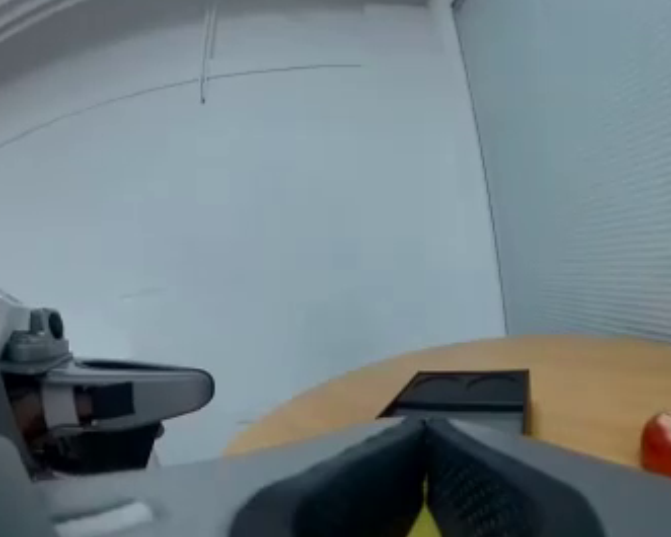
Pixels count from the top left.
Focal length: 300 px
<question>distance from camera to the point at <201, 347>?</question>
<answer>~157 centimeters.</answer>
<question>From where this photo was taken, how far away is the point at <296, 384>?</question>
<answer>~156 centimeters.</answer>
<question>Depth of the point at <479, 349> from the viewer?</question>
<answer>~81 centimeters.</answer>
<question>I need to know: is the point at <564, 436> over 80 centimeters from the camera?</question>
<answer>No.</answer>
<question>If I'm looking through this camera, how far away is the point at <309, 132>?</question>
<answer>~157 centimeters.</answer>
